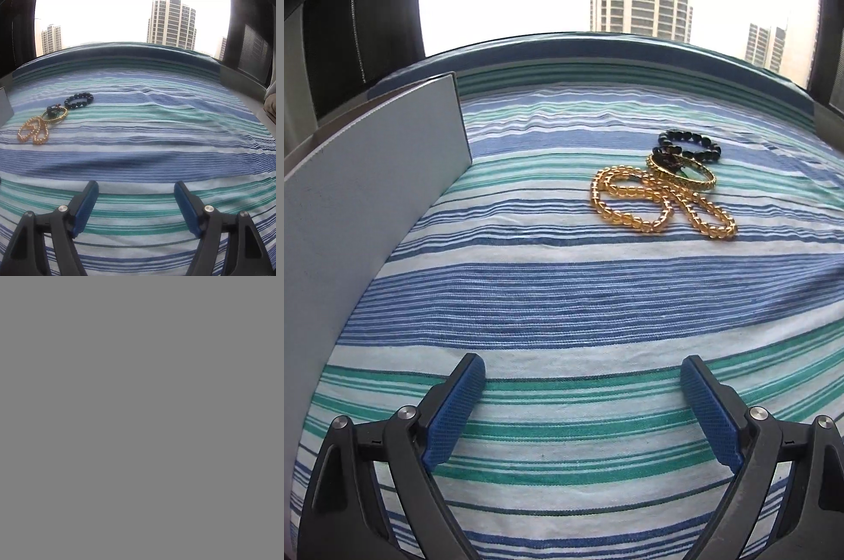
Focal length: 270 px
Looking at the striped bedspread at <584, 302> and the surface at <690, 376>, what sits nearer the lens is the surface at <690, 376>.
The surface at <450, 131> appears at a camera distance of 19.5 centimetres.
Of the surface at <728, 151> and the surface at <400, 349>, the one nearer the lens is the surface at <400, 349>.
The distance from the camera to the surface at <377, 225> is 15.2 centimetres.
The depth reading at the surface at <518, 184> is 20.7 centimetres.
